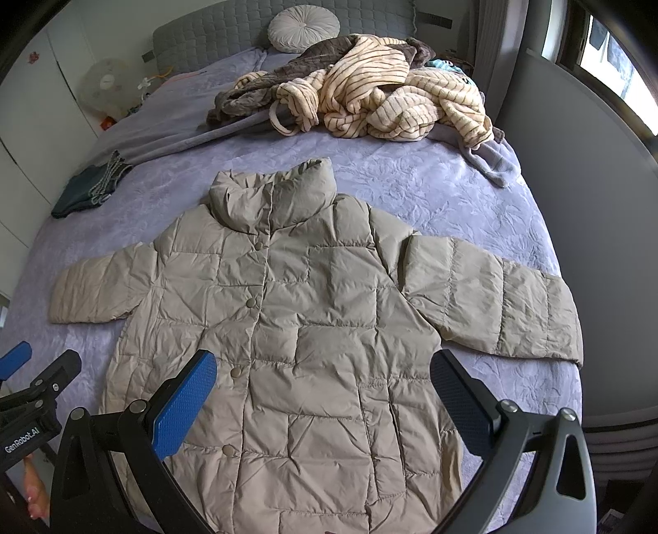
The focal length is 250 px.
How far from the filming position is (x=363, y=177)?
0.464 metres

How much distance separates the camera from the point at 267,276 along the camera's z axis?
1.218ft

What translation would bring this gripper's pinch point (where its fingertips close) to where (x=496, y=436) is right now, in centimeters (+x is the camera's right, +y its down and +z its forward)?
(5.3, 1.3, -7.8)

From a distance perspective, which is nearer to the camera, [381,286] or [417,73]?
[381,286]

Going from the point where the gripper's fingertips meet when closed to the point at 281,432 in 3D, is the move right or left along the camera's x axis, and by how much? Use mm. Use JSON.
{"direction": "left", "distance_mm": 47}

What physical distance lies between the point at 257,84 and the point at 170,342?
0.591m

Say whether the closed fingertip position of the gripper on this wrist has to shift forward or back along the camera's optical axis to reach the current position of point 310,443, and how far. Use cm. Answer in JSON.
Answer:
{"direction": "forward", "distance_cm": 11.1}

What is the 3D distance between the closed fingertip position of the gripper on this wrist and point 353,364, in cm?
17.5

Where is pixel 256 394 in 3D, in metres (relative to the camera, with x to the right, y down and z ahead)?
(-0.079, 0.142, 0.271)

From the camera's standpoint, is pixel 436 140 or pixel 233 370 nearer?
pixel 233 370

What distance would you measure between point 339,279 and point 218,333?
0.180 metres

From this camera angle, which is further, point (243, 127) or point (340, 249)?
point (243, 127)

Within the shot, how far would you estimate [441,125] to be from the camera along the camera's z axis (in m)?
0.483

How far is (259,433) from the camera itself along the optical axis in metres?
0.245

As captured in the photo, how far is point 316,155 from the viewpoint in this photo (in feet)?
1.740

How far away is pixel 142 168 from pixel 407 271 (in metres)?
0.807

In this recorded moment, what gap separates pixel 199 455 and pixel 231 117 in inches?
28.37

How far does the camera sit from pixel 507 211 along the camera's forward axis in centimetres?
39.5

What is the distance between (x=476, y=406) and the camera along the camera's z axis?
6.4 cm

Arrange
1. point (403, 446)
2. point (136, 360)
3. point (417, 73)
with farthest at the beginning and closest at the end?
point (417, 73), point (136, 360), point (403, 446)

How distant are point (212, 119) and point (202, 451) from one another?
0.770 m

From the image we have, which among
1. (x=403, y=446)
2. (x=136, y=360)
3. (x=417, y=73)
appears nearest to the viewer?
(x=403, y=446)

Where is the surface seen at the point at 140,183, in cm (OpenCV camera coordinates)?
(-52.4, -26.9, 55.1)

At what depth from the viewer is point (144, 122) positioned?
0.746m

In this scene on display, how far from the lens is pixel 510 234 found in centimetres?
37.3

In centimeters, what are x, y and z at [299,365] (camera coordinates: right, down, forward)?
(-2.8, 10.7, 28.8)

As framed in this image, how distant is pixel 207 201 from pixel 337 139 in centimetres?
34.3
